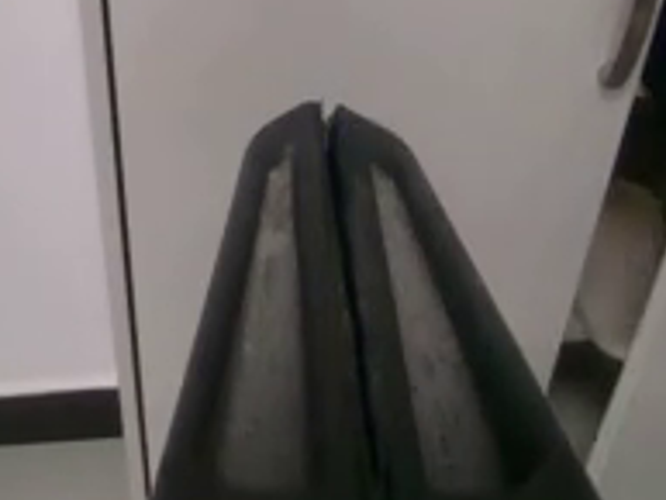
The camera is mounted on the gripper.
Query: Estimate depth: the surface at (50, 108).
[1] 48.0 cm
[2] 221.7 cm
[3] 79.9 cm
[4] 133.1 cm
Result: [3] 79.9 cm
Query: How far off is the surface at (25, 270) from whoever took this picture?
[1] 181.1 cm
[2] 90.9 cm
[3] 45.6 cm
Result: [2] 90.9 cm
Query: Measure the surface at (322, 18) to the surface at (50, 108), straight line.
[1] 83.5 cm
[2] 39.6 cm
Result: [2] 39.6 cm
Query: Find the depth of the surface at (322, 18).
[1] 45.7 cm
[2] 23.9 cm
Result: [1] 45.7 cm
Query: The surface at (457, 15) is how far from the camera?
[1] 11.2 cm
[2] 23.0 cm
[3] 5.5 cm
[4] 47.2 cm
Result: [4] 47.2 cm
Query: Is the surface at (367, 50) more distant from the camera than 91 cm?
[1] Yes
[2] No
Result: [2] No
